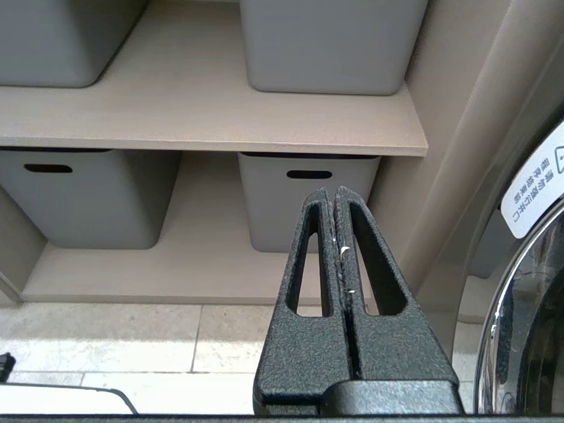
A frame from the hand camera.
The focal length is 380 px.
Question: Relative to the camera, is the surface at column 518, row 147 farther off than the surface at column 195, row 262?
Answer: no

